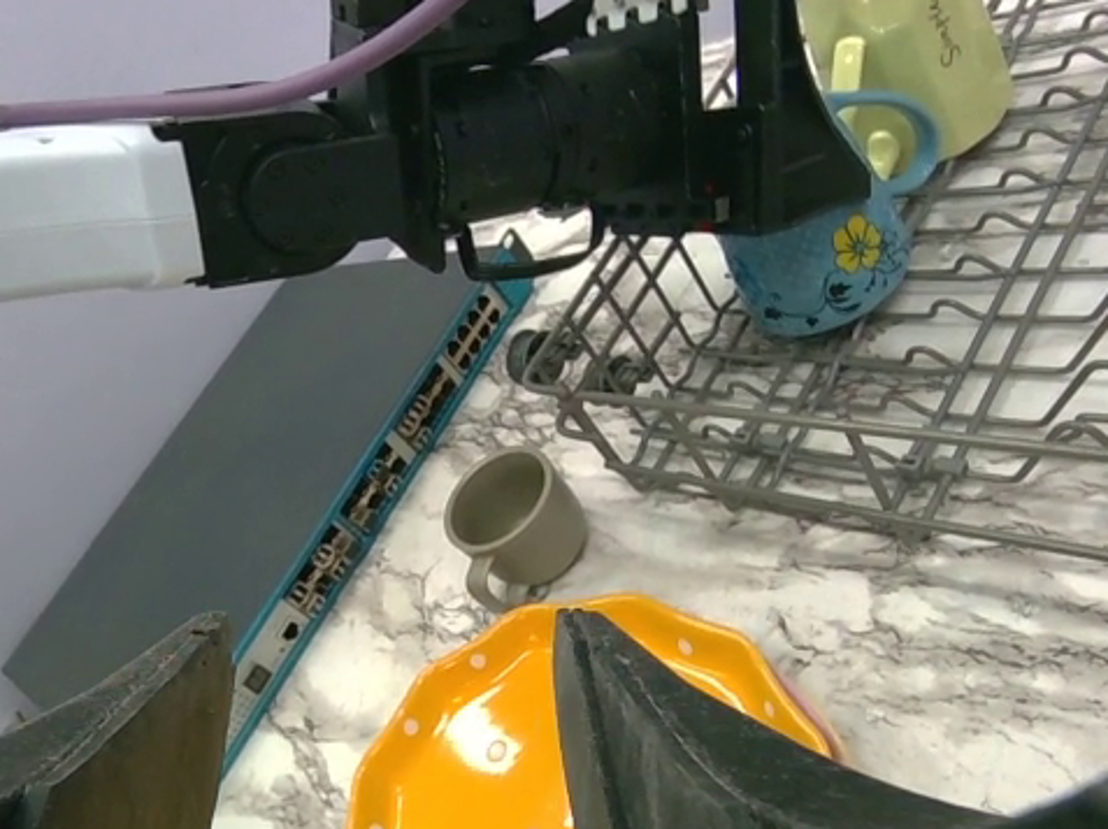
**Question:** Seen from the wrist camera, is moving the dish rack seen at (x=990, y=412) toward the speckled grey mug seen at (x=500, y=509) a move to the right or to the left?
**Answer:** left

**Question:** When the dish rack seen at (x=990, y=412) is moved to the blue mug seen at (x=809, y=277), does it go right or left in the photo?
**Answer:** left

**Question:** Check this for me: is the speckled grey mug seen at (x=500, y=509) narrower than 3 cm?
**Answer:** No

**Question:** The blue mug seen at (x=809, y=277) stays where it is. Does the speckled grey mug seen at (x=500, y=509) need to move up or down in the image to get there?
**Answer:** up

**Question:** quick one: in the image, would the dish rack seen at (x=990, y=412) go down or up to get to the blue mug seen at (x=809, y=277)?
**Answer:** up

